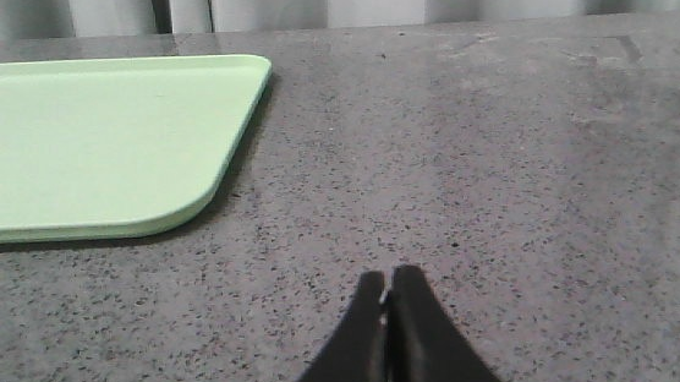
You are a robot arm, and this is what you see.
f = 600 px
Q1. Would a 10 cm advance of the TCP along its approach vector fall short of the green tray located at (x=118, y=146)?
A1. yes

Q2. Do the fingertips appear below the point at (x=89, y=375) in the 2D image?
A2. no

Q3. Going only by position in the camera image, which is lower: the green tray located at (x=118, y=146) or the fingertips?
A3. the fingertips

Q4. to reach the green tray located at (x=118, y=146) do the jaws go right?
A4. no

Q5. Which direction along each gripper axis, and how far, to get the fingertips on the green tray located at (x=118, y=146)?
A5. 17.6 cm to the left, 6.2 cm down and 26.2 cm forward

